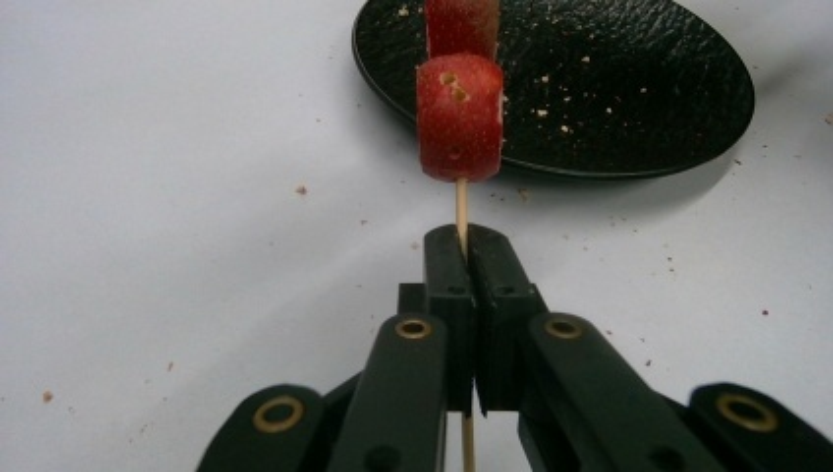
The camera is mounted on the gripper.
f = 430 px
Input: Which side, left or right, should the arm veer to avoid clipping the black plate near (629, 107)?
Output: left
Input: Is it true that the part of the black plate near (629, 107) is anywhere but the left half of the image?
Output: yes
